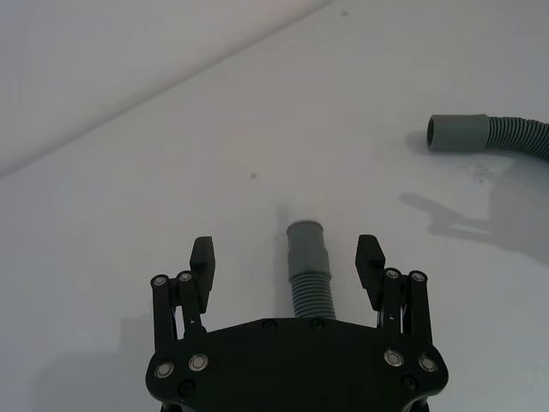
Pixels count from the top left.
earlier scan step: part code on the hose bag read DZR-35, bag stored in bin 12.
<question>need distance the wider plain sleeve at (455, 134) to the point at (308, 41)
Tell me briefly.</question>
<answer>Just about 0.222 m.</answer>
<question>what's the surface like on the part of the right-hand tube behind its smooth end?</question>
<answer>it's ribbed, with lots of closely spaced rings running around it.</answer>
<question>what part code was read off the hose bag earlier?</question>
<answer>the part code was DZR-35.</answer>
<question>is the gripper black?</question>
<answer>yes, it's black</answer>
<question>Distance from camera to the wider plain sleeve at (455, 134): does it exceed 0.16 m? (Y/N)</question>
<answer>Y.</answer>
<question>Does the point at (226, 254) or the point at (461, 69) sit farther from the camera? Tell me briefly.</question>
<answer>The point at (461, 69) is further.</answer>
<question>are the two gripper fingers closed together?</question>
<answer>no, they're apart</answer>
